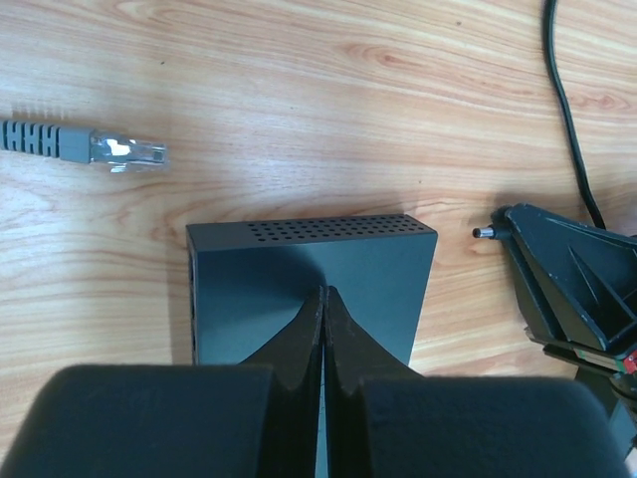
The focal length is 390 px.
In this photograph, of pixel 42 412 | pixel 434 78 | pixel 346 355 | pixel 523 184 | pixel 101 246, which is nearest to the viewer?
pixel 42 412

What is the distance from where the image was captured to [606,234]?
199 millimetres

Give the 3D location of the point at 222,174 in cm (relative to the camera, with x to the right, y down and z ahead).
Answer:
(-3.8, -2.5, 14.3)

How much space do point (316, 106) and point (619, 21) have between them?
6.63 inches

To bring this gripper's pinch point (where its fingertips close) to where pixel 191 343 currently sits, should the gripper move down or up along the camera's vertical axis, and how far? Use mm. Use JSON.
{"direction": "down", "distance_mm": 23}

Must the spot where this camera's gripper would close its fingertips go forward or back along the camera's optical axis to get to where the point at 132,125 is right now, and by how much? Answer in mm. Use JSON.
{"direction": "back", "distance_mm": 24}

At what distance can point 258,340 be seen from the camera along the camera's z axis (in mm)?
149

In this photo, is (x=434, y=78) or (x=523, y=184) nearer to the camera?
(x=434, y=78)

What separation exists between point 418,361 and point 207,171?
0.170 meters

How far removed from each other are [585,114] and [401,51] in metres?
0.127

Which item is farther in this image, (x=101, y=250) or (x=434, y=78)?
(x=434, y=78)

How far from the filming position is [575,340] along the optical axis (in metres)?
0.200

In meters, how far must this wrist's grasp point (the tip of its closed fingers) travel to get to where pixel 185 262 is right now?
0.054

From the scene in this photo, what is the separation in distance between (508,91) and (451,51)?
4.1cm

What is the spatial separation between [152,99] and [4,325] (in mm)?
93

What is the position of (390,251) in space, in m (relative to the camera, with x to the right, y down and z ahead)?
(0.026, 0.004, 0.154)

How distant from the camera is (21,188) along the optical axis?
0.390ft

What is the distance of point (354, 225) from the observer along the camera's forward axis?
0.530ft

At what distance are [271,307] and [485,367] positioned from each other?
19.5 centimetres

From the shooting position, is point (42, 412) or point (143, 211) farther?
point (143, 211)

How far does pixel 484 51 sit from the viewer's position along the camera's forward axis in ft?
0.552

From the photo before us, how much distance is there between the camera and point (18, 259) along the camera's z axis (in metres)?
0.126

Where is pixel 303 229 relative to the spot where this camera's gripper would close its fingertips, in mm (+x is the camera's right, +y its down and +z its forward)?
(-8, -25, 3)

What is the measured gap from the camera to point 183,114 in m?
0.129

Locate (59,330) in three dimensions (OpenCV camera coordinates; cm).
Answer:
(-9.7, 3.2, 14.0)

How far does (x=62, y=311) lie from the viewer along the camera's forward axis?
0.138m

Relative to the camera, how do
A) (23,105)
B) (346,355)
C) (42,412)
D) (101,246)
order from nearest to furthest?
(42,412), (346,355), (23,105), (101,246)
